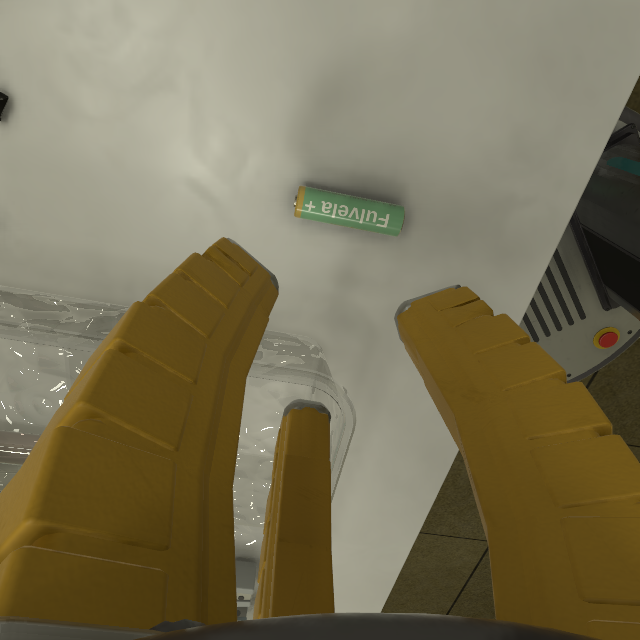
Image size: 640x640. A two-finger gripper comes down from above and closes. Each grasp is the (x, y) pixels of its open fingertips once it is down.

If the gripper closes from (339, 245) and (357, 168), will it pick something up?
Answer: Yes

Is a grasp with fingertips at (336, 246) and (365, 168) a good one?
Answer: Yes

